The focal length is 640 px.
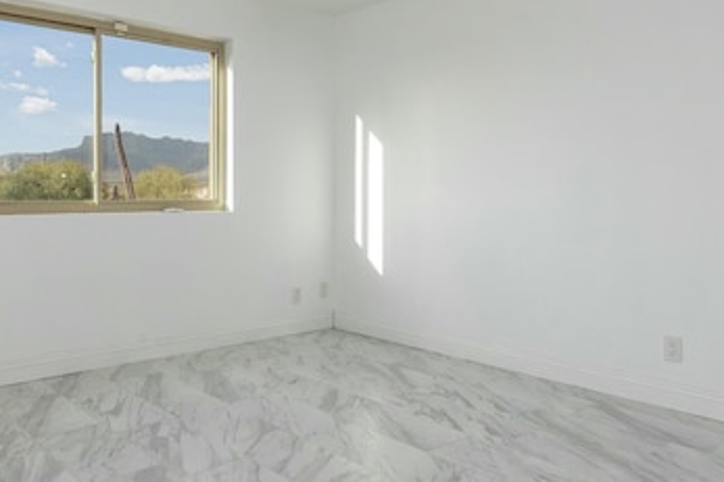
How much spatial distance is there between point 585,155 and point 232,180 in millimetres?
2255

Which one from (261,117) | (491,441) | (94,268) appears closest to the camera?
(491,441)

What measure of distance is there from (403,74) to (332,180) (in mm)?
1010

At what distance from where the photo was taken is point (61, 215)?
357 cm

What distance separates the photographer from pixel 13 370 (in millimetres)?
3404

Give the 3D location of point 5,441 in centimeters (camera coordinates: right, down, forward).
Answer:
(-148, 82, 263)

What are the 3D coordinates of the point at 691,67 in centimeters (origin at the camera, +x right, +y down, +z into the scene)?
(157, -84, 308)

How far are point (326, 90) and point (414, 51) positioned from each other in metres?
0.83

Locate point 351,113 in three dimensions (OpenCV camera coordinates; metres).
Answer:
(-0.09, -0.97, 4.74)

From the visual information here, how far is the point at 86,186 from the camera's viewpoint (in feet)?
12.4

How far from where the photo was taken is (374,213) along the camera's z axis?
4.59 meters

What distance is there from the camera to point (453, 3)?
4050 millimetres

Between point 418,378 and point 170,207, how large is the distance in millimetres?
1912

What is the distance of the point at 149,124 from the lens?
13.3ft

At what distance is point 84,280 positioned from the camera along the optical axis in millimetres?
3674

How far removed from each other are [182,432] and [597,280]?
222 centimetres

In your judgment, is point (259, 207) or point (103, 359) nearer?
point (103, 359)

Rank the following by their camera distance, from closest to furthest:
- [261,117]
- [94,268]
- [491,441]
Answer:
[491,441] < [94,268] < [261,117]

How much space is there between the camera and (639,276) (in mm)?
3322

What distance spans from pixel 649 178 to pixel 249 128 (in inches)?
100

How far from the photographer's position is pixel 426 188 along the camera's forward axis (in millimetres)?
4244

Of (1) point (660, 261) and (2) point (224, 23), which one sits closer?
(1) point (660, 261)
